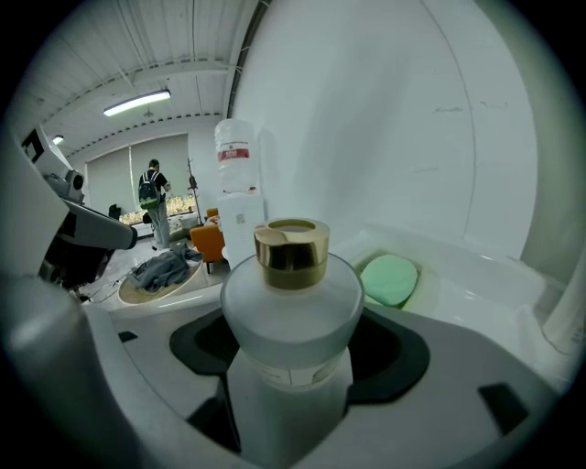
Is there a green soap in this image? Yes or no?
Yes.
